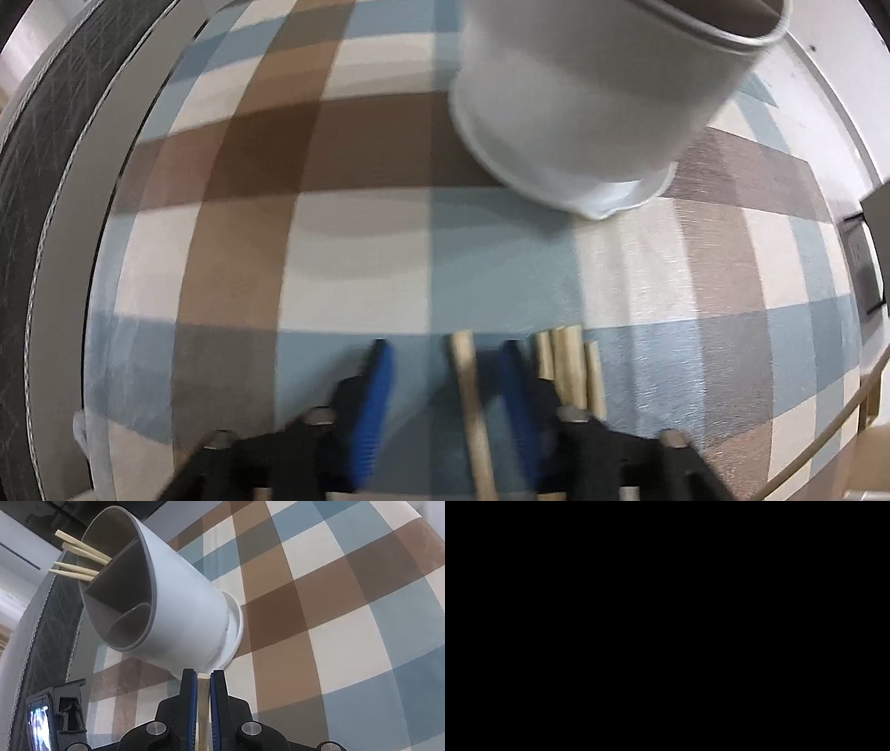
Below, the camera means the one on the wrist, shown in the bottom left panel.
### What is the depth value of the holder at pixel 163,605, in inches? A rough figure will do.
8 inches

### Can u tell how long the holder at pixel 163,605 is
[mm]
158 millimetres

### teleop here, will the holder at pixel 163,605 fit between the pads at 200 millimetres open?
yep

